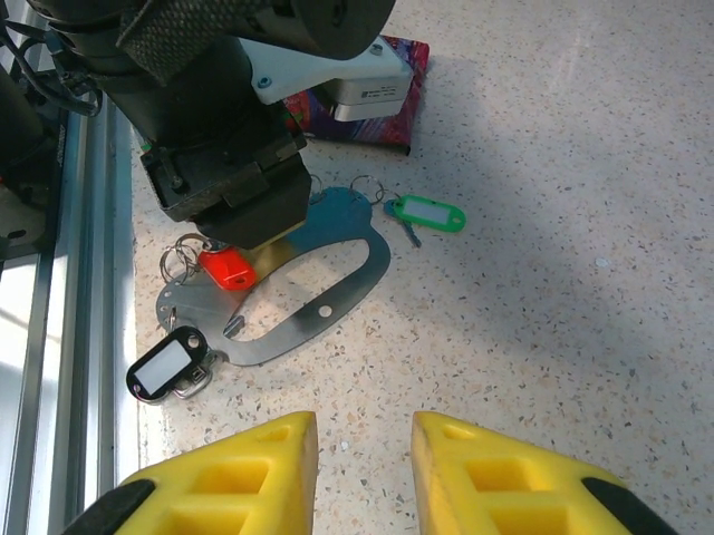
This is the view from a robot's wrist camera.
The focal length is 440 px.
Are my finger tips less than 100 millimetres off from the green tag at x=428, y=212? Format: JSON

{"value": false}

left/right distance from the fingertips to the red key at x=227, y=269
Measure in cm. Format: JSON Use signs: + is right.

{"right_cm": -7.7}

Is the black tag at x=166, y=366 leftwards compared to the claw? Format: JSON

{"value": true}

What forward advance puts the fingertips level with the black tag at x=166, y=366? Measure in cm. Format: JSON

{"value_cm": 11.6}

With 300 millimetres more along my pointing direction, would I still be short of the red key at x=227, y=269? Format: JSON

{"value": false}

